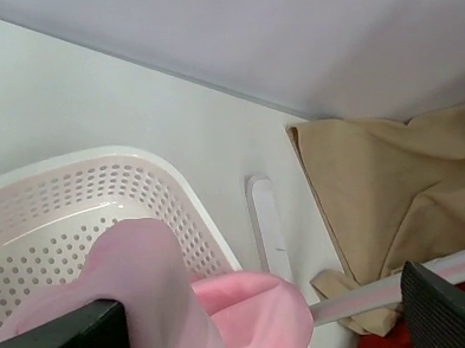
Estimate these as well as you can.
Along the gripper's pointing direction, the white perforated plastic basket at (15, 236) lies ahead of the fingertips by 18.9 cm.
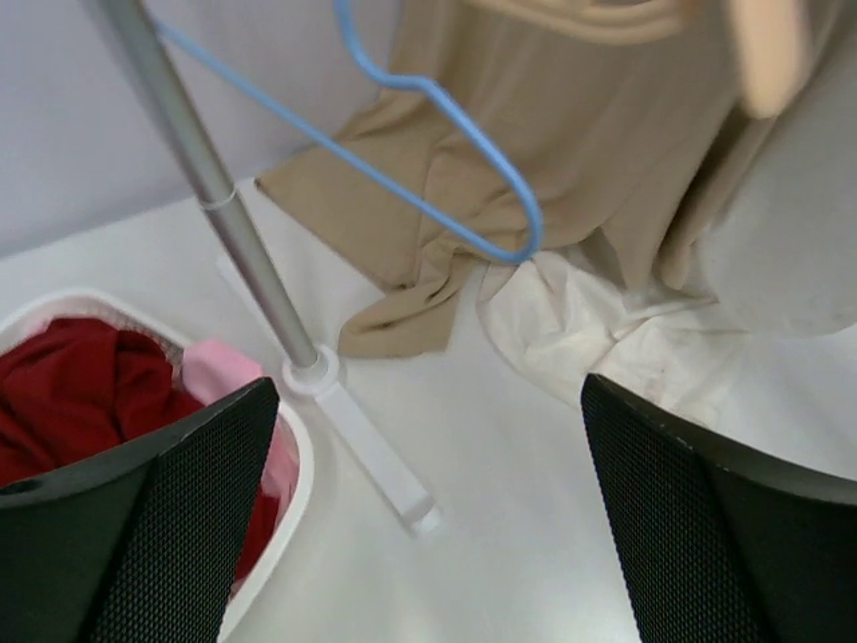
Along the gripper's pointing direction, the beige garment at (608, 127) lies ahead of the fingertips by 30.4 cm.
